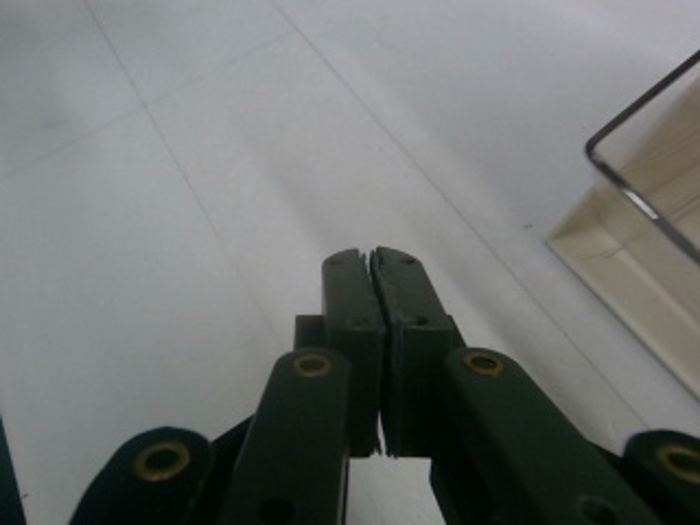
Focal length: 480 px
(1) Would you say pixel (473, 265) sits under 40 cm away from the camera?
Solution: Yes
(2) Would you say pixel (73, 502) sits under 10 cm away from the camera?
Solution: No
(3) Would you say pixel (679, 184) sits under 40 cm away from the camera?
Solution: Yes
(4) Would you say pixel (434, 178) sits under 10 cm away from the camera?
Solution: No
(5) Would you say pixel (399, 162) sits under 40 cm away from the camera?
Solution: Yes
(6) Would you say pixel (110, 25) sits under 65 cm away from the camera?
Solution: Yes
